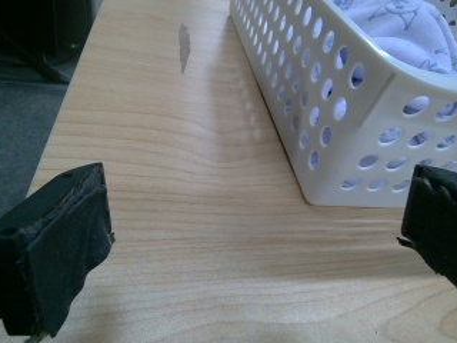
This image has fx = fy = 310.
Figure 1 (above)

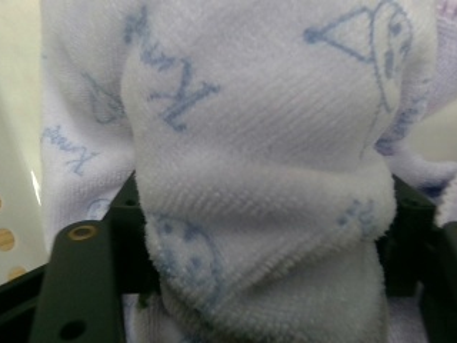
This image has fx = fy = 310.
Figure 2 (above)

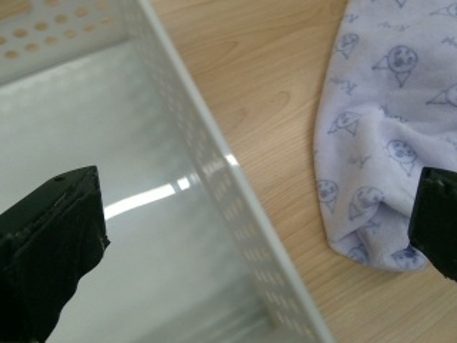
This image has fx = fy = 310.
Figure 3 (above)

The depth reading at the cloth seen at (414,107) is 22.0 centimeters.
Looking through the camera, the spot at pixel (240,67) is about 26.7 centimeters away.
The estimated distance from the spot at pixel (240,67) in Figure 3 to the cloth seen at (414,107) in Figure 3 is 13.8 centimeters.
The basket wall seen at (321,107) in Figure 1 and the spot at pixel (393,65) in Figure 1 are 4.6 centimeters apart.
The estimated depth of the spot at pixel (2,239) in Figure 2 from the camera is 11.1 centimeters.
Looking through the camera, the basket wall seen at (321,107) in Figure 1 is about 14.8 centimeters away.
